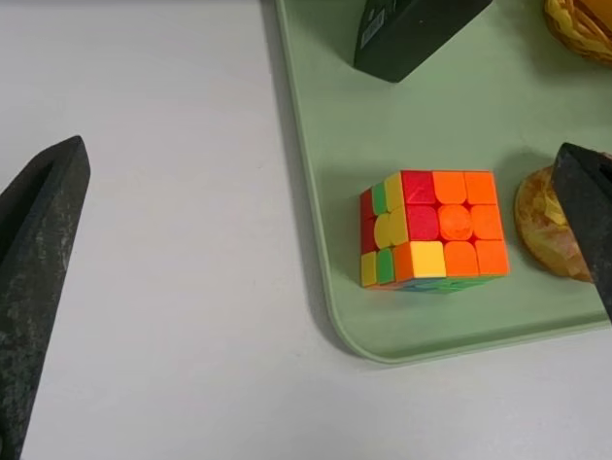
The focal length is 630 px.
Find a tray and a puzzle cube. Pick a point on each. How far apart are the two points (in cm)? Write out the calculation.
Tray: at (501, 98), depth ≈ 41.7 cm
Puzzle cube: at (432, 230), depth ≈ 31.0 cm
Offset in the image plane ≈ 10.8 cm
Depth offset = 41.7 - 31.0 = 10.7 cm
Distance = √(offset in the image plane² + depth offset²) = √(10.8² + 10.7²) = 15.2 cm
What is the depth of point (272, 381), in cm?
32.5
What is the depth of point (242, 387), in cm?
32.0
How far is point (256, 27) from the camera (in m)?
0.386
